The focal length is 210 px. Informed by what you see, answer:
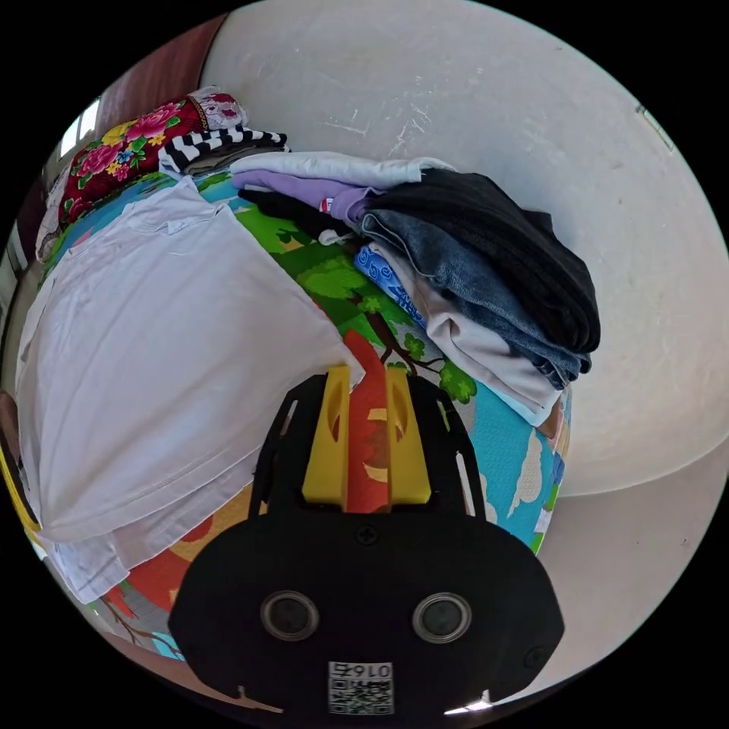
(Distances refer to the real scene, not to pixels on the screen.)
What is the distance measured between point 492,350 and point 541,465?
0.243 meters

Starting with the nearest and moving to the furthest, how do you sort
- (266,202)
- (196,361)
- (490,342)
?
(196,361) < (490,342) < (266,202)

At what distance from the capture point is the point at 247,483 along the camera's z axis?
0.174 m

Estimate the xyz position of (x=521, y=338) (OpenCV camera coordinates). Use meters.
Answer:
(0.183, -0.038, 0.214)

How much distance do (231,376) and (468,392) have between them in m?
0.327

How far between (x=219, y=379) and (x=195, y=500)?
133 mm

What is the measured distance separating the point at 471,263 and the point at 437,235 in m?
0.053

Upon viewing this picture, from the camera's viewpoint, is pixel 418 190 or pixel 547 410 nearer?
pixel 418 190

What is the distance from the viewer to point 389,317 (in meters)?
0.335

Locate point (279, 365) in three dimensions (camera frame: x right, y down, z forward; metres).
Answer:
(-0.102, -0.006, 0.236)

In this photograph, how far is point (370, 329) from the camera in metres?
0.310

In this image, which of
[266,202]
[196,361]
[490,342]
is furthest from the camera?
[266,202]

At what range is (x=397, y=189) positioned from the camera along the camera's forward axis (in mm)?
250

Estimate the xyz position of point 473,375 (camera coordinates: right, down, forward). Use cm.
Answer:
(15.9, 0.7, 29.8)

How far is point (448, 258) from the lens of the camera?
208mm

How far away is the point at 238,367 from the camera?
0.723 ft

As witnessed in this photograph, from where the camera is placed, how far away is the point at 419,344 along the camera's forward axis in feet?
1.077

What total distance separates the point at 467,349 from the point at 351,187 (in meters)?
0.330

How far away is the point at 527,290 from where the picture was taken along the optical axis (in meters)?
0.193

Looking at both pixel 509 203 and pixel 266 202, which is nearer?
pixel 509 203

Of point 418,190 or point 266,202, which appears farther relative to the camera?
point 266,202

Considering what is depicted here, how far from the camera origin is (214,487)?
0.162 metres

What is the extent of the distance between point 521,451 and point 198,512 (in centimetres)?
44.8
